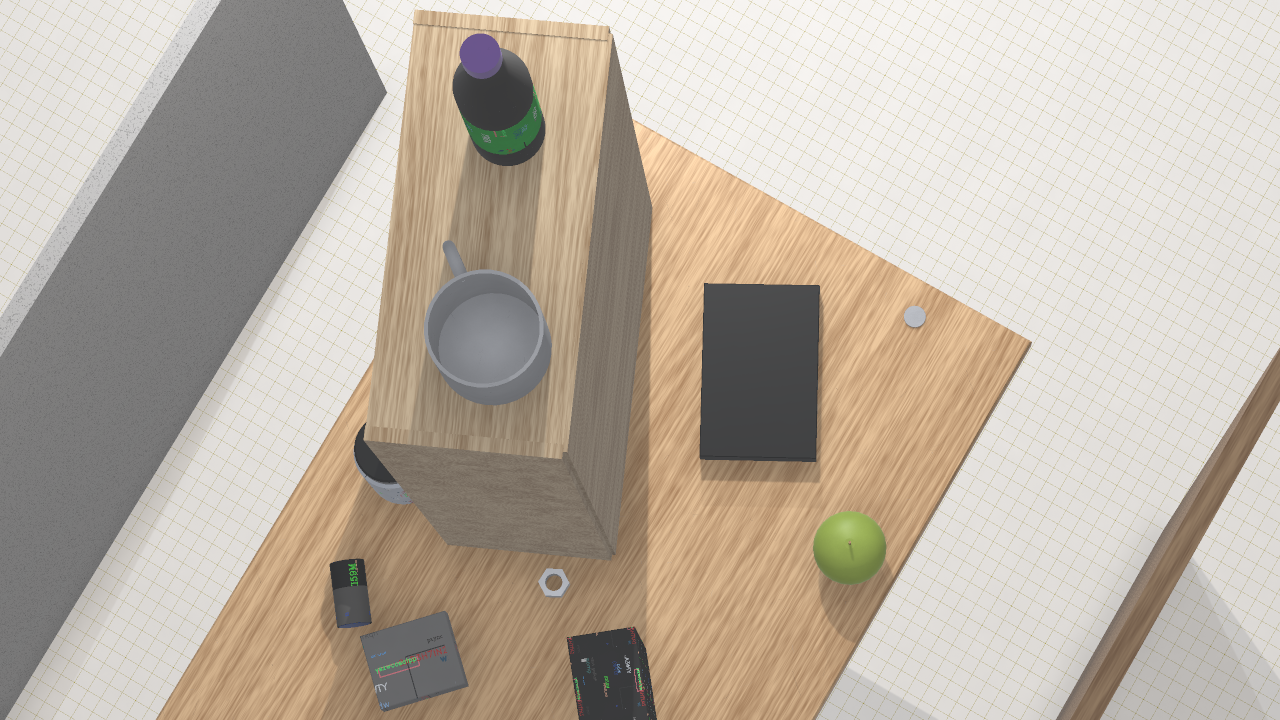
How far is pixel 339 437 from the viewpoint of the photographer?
11.543ft

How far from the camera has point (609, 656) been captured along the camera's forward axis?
327.0 centimetres

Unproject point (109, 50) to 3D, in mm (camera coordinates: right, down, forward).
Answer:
(-618, -360, 4282)

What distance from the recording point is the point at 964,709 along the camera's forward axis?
4091 mm

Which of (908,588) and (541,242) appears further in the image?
(908,588)

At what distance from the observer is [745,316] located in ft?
11.47

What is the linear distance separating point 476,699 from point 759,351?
424mm

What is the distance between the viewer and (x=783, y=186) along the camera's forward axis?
13.810 ft

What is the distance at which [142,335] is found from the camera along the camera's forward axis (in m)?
3.84

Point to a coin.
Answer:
(914, 316)

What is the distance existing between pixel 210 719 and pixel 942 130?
47.73 inches

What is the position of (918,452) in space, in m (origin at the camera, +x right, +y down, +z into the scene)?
(0.264, 0.088, 3.486)

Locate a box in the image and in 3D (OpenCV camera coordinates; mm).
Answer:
(414, 661), at (-211, 283, 3446)

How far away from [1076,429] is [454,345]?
1410 millimetres

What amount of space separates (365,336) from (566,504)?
3.667ft

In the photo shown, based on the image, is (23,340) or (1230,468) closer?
(1230,468)

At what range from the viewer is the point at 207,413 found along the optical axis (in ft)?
13.77

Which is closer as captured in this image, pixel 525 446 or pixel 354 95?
pixel 525 446

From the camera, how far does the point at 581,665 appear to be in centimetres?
327.0
